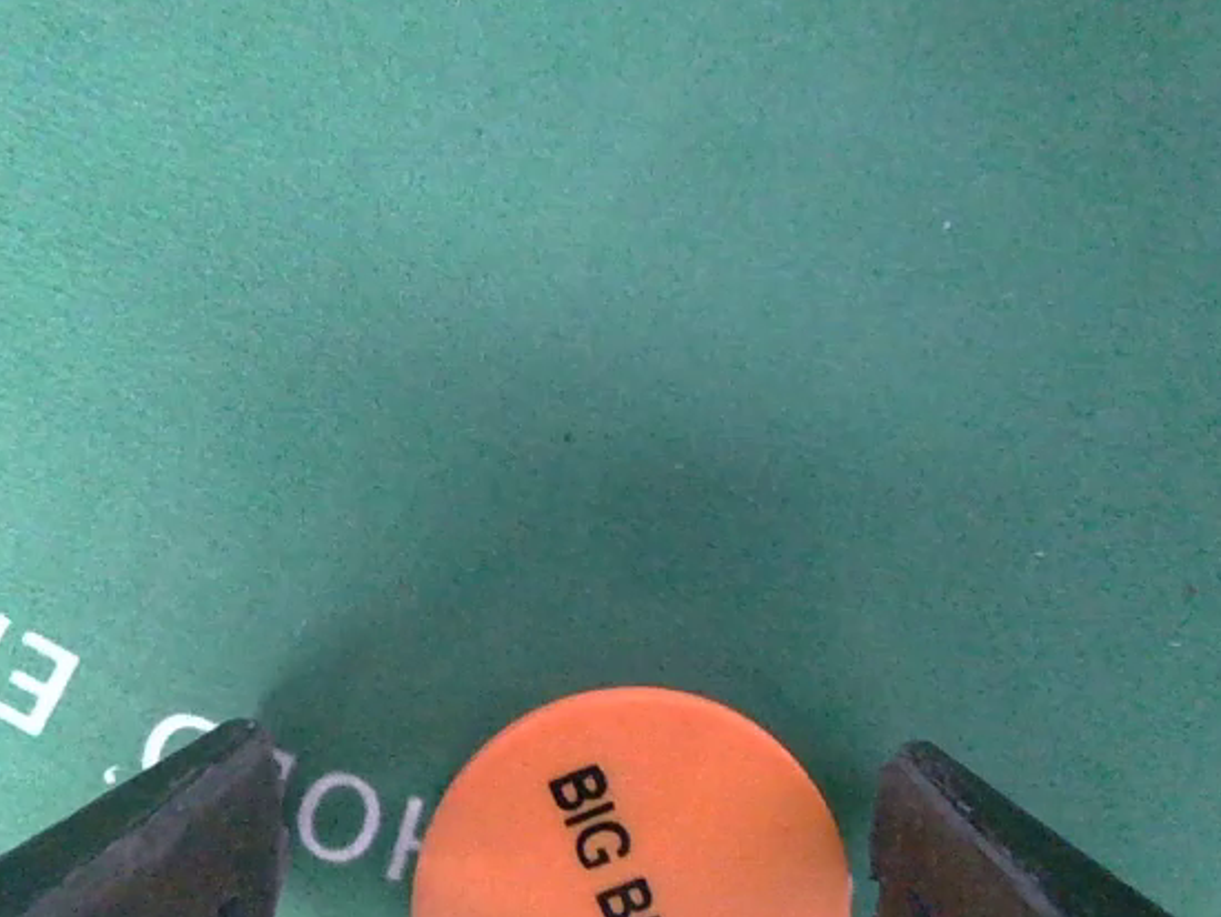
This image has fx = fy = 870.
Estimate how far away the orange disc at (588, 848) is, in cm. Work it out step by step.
Real size ≈ 4.6 cm
Endpoints: (422, 848), (842, 848)
Apparent size = 842 - 422 = 420 px
Depth = focal length * real size / apparent size = 870 * 4.6 / 420 = 9.5 cm
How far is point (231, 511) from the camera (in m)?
0.10
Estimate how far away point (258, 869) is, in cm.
8.6
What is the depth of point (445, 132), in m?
0.09
